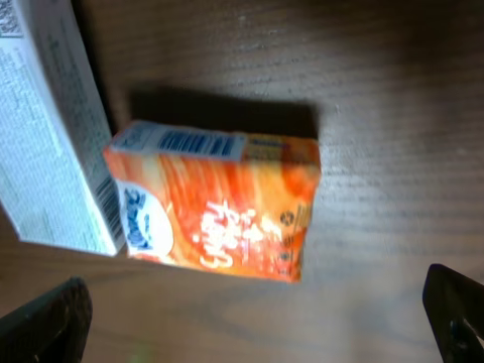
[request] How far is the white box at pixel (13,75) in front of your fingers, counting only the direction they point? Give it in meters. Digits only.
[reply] 0.027
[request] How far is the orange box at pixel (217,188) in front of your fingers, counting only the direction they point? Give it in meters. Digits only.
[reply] 0.025
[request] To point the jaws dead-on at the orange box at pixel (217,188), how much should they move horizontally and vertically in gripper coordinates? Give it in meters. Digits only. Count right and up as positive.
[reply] (-0.011, 0.024)
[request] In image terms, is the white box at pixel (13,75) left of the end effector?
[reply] yep
